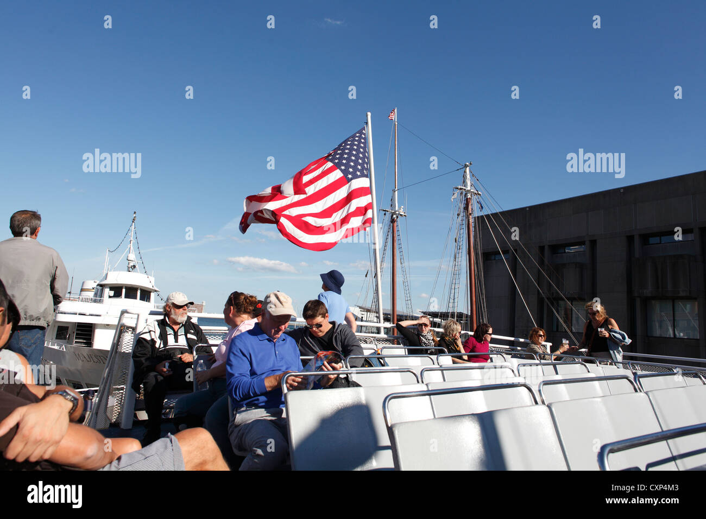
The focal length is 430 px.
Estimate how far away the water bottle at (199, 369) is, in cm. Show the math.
Edge pixels: (200, 359), (202, 390)
Actual size ≈ 32.0 cm
Size in the image = √((202 − 200)² + (390 − 359)²) = 31 px
Distance from the camera = focal length × actual size ÷ size in the image = 430 × 32.0 ÷ 31 = 443.9 cm
